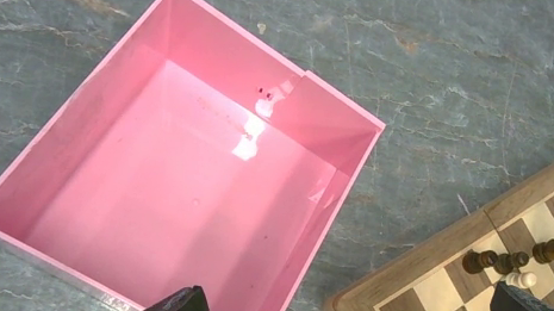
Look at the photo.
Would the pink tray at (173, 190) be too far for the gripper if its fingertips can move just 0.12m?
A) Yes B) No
A)
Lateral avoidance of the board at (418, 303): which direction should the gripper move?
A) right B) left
B)
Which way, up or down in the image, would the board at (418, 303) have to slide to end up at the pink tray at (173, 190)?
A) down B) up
B)
